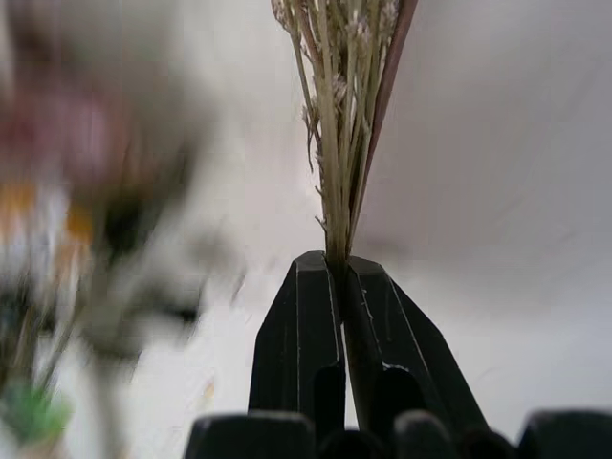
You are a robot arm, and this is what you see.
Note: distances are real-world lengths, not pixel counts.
Prompt: What is the Euclidean distance between point (456, 129) and point (546, 95)?
Response: 2.6 cm

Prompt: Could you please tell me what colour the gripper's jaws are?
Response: The gripper's jaws are black.

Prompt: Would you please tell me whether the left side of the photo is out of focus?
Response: Yes, the left side of the photo is out of focus.

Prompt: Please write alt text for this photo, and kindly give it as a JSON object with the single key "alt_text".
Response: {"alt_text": "A gripper holding a bunch of thin dried stems in front of a pale surface, with blurry flower-like shapes to the left."}

Prompt: What's the camera's distance to the stems at (337, 143)?
Response: 8.3 cm

Prompt: What is the direct line distance between point (231, 130) and point (32, 411)?
Response: 14.8 cm

Prompt: How far is point (444, 122) away from the stems at (337, 143)?
Response: 4.3 cm

